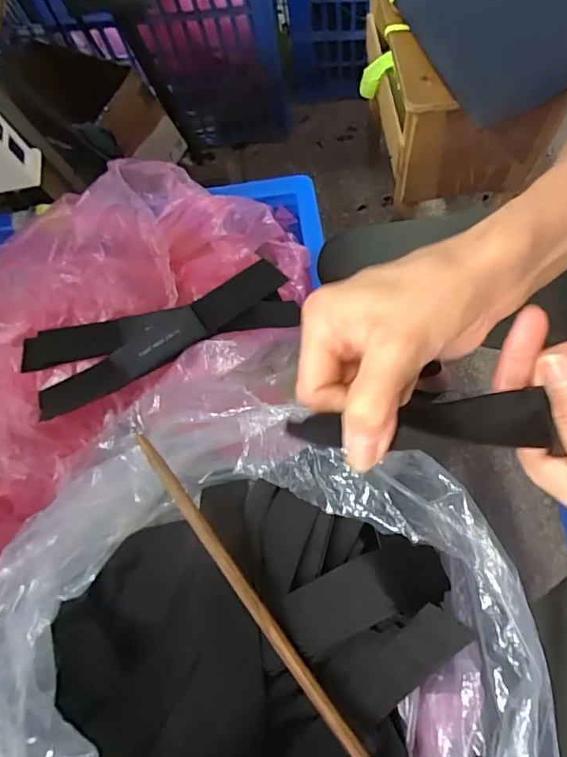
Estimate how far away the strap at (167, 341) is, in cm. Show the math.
Edge pixels: (23, 373), (285, 276)
Actual span ≈ 31.7 cm
Span in pixels = √((285 - 23)² + (373 - 276)²) = 279 px
Focal length ≈ 500 px
Depth = focal length · actual span / span in pixels = 500 · 31.7 / 279 = 56.8 cm
